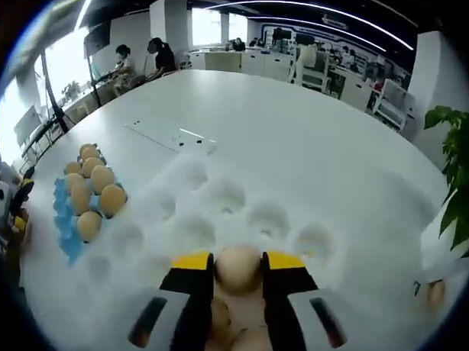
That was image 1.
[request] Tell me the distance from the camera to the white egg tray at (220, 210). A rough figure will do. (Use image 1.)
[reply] About 16 cm
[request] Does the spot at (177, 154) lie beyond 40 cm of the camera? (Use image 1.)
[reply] No
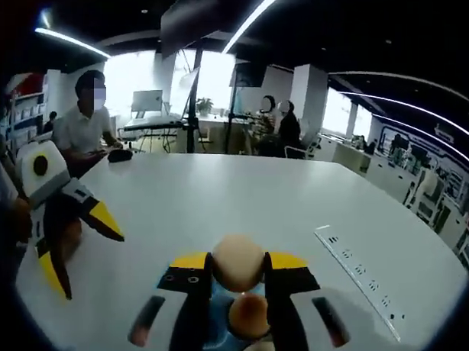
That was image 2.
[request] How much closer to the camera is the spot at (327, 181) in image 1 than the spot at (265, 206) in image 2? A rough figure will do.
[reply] 11 cm
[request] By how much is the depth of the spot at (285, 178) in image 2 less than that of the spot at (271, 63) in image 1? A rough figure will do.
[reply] 136 cm
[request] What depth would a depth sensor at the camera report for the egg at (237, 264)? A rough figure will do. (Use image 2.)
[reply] About 9 cm
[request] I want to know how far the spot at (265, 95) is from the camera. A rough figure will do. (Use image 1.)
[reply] About 47 cm
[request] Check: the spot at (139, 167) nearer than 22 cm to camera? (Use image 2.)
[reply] No
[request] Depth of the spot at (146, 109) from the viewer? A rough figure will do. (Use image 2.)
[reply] About 345 cm
